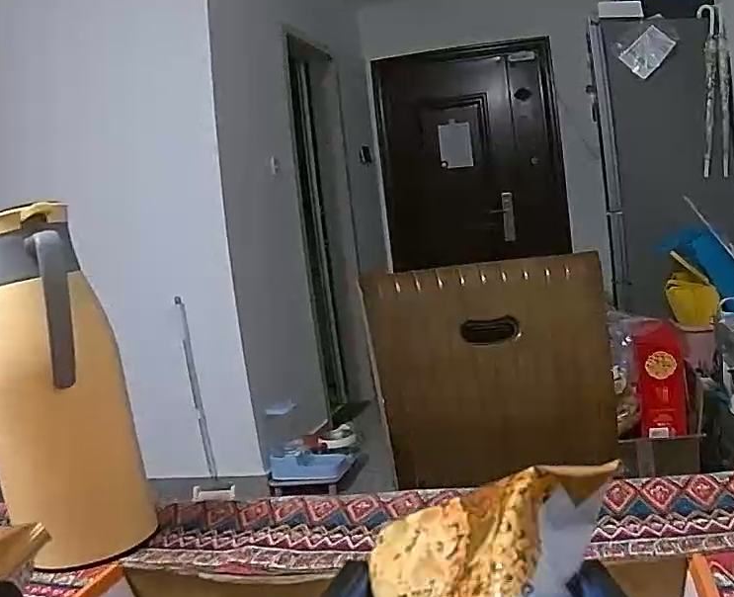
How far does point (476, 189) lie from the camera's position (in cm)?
475.6

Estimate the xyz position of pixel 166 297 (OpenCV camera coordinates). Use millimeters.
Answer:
(-813, -21, 2913)

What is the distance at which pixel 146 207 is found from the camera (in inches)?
113.65

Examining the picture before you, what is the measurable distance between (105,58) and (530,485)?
315.4 cm

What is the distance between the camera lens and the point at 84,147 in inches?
115.36

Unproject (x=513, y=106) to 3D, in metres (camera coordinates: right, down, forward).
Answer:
(0.912, -1.265, 4.616)

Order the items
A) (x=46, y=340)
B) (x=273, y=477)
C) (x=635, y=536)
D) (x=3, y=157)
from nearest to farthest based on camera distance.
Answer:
1. (x=635, y=536)
2. (x=46, y=340)
3. (x=273, y=477)
4. (x=3, y=157)

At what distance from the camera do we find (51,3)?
2.907 meters

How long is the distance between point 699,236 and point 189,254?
1923mm

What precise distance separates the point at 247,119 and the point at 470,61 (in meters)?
2.103

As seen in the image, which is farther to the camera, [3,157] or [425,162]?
[425,162]

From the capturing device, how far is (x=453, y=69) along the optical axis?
467.9cm

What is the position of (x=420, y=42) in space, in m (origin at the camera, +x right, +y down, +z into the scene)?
(0.308, -1.704, 4.667)

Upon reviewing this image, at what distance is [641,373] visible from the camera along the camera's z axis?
1.747 metres

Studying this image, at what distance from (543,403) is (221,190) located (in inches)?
77.43

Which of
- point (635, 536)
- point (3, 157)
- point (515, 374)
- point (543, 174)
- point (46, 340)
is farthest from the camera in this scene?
point (543, 174)

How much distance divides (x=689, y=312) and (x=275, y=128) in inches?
78.32

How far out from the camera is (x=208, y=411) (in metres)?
2.927

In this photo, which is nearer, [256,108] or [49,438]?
[49,438]

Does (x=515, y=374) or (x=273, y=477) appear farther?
(x=273, y=477)

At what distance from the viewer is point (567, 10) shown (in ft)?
14.343

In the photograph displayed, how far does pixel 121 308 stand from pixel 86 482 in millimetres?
2528

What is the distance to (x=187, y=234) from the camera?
2860 mm
